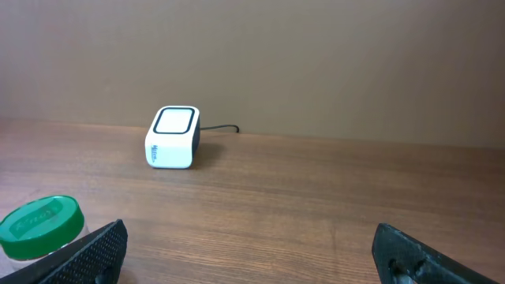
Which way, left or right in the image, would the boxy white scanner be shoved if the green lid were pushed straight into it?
Right

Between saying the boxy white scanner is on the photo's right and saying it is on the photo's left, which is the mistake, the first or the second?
The first

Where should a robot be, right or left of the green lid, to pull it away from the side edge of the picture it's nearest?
Right

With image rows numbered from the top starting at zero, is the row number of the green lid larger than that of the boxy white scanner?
Yes

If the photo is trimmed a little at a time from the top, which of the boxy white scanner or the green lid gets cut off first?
The boxy white scanner

